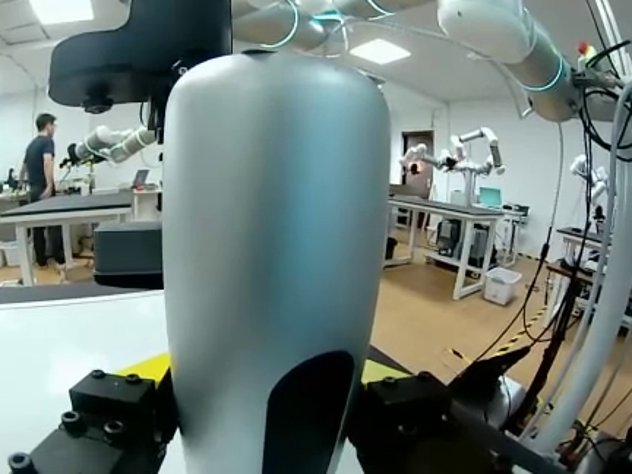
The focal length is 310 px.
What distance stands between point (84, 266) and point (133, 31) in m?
2.268

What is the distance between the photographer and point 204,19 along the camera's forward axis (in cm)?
13.3

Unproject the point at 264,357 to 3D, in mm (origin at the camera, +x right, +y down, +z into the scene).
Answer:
(-11, 27, 64)

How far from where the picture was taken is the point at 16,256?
212.2 centimetres

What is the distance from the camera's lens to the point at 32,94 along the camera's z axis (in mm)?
2880

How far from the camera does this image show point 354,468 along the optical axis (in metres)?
0.153

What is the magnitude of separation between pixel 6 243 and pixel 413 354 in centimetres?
402.4

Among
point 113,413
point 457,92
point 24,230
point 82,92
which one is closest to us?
point 113,413

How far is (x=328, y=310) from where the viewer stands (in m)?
0.067

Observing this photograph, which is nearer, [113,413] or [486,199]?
[113,413]

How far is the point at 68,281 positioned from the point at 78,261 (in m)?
0.872

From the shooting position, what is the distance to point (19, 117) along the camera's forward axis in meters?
2.838

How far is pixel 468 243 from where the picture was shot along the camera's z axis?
2.390m

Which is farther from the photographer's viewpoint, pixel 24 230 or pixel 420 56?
pixel 420 56

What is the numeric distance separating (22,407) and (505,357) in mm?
1063

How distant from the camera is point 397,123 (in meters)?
5.465

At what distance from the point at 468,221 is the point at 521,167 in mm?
3026

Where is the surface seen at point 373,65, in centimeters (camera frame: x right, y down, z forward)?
(94.4, -253.1, 404.8)

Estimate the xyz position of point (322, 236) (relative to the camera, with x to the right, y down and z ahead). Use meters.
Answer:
(0.001, 0.000, 0.063)

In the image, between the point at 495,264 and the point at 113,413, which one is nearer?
the point at 113,413

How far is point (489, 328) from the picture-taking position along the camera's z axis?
1953 mm

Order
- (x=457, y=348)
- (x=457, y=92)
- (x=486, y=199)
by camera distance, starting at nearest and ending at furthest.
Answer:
(x=457, y=348), (x=486, y=199), (x=457, y=92)

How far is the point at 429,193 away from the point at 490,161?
286.5cm
